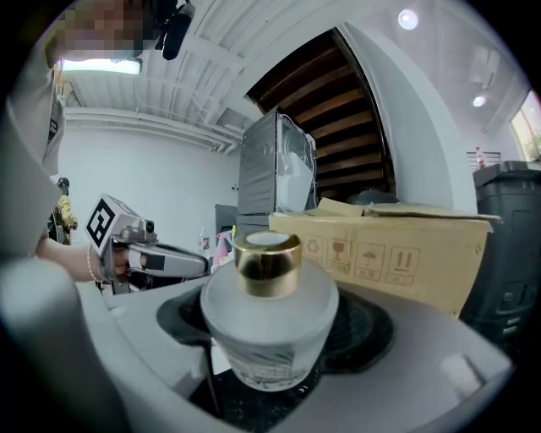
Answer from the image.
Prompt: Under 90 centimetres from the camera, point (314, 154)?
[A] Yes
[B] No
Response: B

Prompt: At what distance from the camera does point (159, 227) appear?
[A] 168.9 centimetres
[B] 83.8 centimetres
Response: A

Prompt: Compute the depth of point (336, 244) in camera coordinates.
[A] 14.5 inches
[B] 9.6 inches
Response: B

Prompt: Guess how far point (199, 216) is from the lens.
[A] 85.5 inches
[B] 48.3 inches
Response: A

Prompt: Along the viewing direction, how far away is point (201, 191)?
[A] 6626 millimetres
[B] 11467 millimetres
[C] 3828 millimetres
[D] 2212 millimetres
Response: D

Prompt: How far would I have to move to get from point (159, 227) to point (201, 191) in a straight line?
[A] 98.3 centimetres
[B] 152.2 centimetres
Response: A

